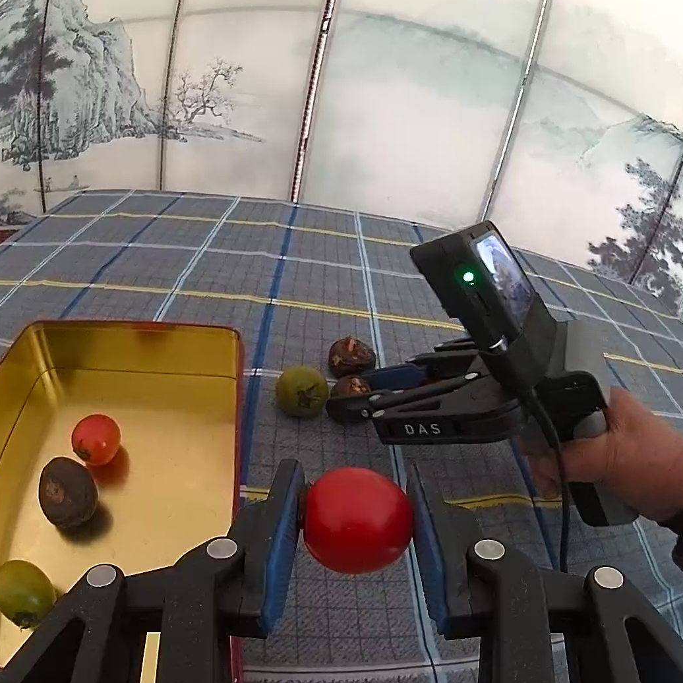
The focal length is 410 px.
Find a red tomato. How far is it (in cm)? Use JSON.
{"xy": [356, 513], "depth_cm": 9.6}
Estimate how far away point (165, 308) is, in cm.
36.0
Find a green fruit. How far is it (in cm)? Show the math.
Position in the image: (302, 391)
Endpoints: (275, 391), (327, 391)
Size in the image = 327 - 275 = 52 px
Actual size ≈ 3.6 cm
Depth = focal length · actual size / size in the image = 410 · 3.6 / 52 = 28.4 cm
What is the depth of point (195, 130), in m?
0.94
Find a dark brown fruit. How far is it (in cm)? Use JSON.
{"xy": [67, 486], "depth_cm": 17.5}
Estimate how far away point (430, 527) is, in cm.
8.6
